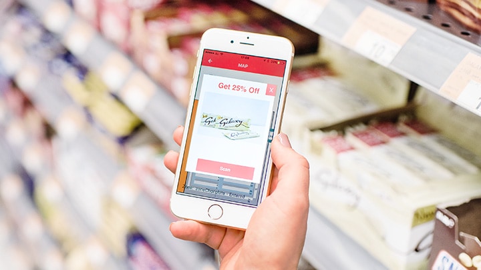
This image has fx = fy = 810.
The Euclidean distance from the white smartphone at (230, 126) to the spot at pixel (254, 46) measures 0.060 metres.
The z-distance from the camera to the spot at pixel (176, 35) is 0.746 metres.
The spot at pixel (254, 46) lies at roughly 0.575 metres from the camera.
